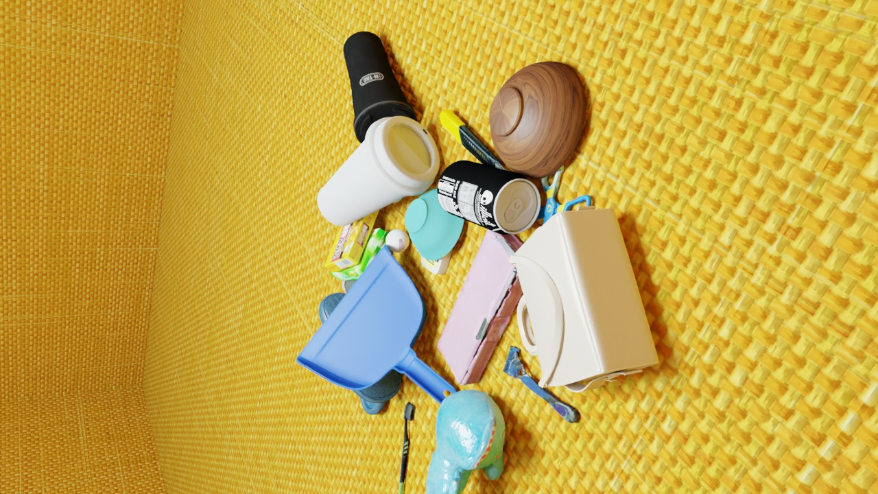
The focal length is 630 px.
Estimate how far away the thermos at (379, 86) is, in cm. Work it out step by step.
Opposite edges: (352, 34), (388, 117)
Physical span parallel to the image plane: about 15.7 cm
Span in pixels = sqrt((388 - 352)^2 + (117 - 34)^2) = 90 px
Depth = focal length * physical span / span in pixels = 630 * 15.7 / 90 = 109.9 cm
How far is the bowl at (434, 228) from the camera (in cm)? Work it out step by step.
Opposite edges: (410, 203), (452, 250)
Physical span parallel to the image plane: about 9.7 cm
Span in pixels = sqrt((452 - 410)^2 + (250 - 203)^2) = 63 px
Depth = focal length * physical span / span in pixels = 630 * 9.7 / 63 = 97.0 cm
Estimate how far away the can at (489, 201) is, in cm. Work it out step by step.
Opposite edges: (438, 183), (539, 211)
Physical span parallel to the image plane: about 14.0 cm
Span in pixels = sqrt((539 - 438)^2 + (211 - 183)^2) = 105 px
Depth = focal length * physical span / span in pixels = 630 * 14.0 / 105 = 84.0 cm
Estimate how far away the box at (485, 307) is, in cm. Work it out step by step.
Opposite edges: (516, 236), (454, 377)
Physical span parallel to the image plane: about 21.8 cm
Span in pixels = sqrt((516 - 454)^2 + (377 - 236)^2) = 154 px
Depth = focal length * physical span / span in pixels = 630 * 21.8 / 154 = 89.2 cm
